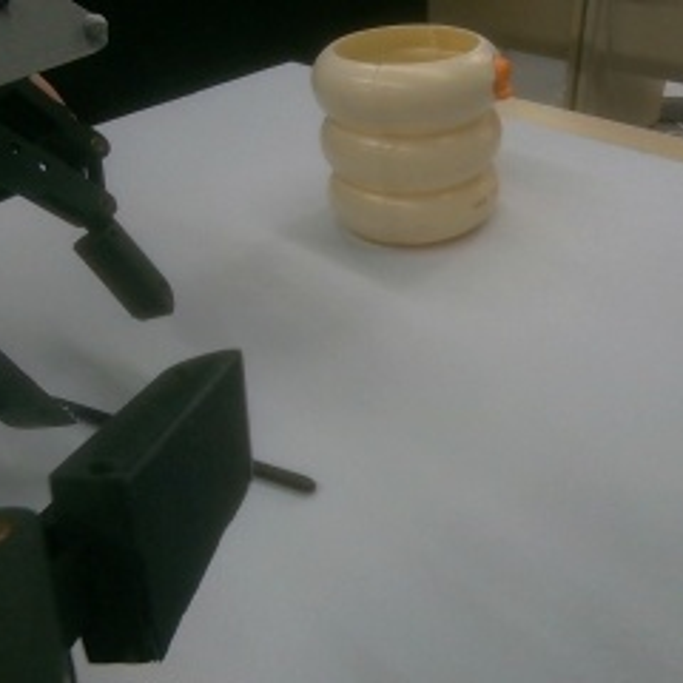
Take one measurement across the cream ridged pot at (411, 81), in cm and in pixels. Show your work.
Physical size: about 9.5 cm
Edges: (323, 135), (499, 135)
Apparent size = 499 - 323 = 176 px
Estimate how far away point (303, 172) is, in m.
0.438
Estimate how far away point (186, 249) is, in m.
0.363
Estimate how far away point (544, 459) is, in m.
0.238
